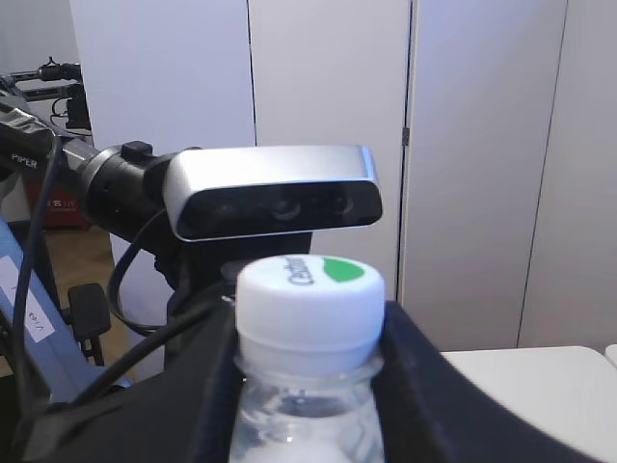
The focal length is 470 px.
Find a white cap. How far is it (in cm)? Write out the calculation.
Pixel: (309, 311)
Opposite edges: (236, 311), (382, 318)
Size in the image = √((382 − 236)² + (318 − 311)²) = 146 px
Real size ≈ 3.0 cm
Depth = focal length × real size / size in the image = 470 × 3.0 / 146 = 9.7 cm
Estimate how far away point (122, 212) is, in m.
0.29
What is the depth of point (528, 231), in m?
1.39
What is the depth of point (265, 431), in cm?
9.3
